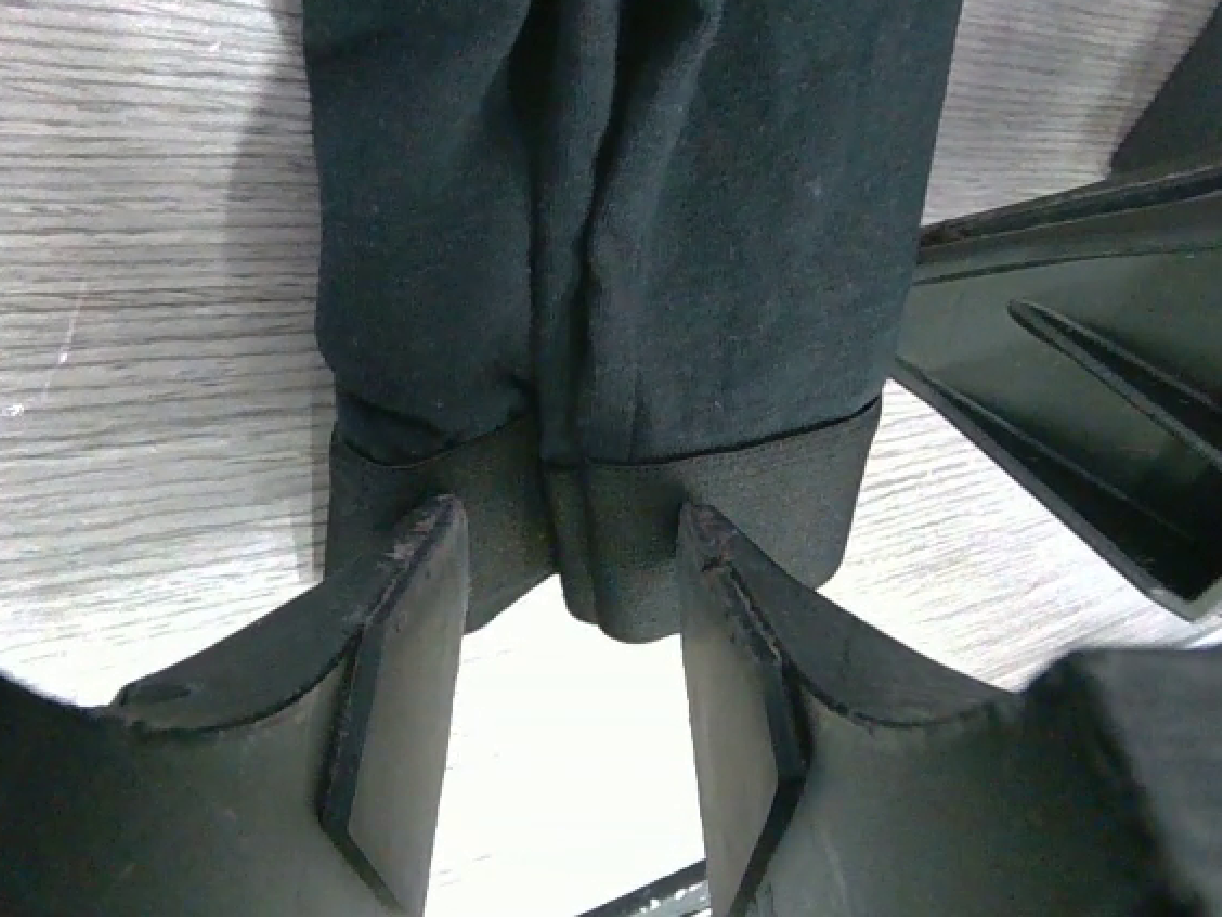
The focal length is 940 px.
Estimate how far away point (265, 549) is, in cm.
15.2
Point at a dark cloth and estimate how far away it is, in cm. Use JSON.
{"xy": [631, 55], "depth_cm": 12.6}
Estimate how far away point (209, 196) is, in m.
0.124
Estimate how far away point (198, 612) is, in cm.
15.0
